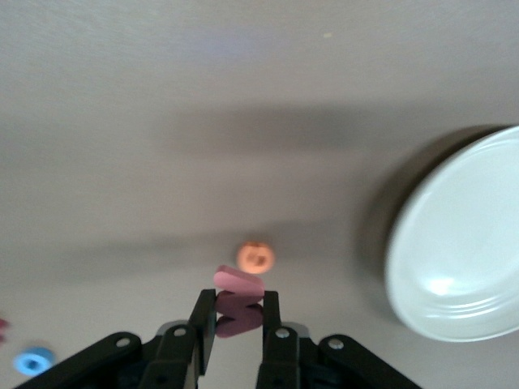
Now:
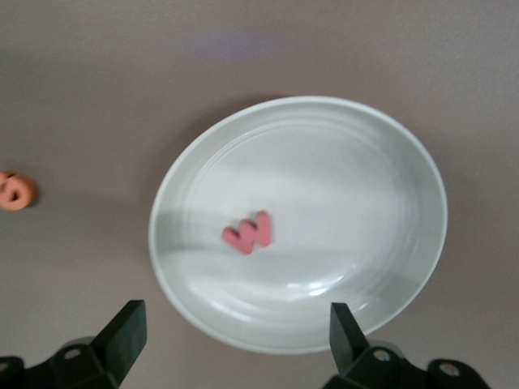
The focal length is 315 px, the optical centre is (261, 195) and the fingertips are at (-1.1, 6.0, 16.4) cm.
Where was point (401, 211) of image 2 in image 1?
out of view
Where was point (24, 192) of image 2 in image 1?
[269, 255]
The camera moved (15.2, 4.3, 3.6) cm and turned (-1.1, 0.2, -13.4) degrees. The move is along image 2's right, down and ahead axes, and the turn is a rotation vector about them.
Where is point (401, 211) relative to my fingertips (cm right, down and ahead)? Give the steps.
Same point in image 1: out of view, so can't triangulate
Depth by eye ≈ 22.4 cm
Right of the camera = (x - centre x) × depth / focal length = (401 - 261) × 22.4 / 315 = 10.0 cm
Down from the camera = (y - centre y) × depth / focal length = (211 - 195) × 22.4 / 315 = 1.1 cm
From the fingertips = (right, down, depth) - fingertips = (10.0, 1.1, 22.4) - (-1.1, 6.0, 16.4) = (11.1, -4.9, 6.0) cm
Would closing now pinch that exact spot? no
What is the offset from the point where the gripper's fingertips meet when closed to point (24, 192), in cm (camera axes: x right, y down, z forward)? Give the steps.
Same point in image 1: (269, 255)
Lens distortion: small
With the camera's turn undone = (269, 255) rotated by (1.1, -0.2, 13.4) degrees = (255, 249)
Parallax in x = 255 - 24 = 231 px
Pixels from centre = 255 - 261 = -6 px
Depth = (focal length × move right - pixels from centre × move ahead) / parallax = (315 × 15.2 - (-6) × 3.6) / 231 = (4788 - (-21.6)) / 231 = 4809.6 / 231 = 20.8 cm
Right of the camera ≈ -15.9 cm
Down from the camera ≈ -0.2 cm
From the fingertips = (right, down, depth) - fingertips = (-15.9, -0.2, 20.8) - (-1.1, 6.0, 16.4) = (-14.8, -6.2, 4.4) cm
Would closing now pinch that exact spot? no
